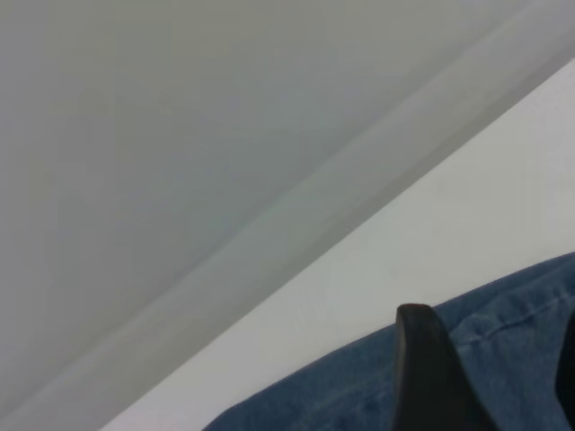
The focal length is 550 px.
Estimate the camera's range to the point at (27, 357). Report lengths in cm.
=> 48.2cm.
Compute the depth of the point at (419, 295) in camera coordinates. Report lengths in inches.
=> It's 18.2in away.
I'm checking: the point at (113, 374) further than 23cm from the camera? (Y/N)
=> Y
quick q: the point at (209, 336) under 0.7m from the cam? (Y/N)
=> Y
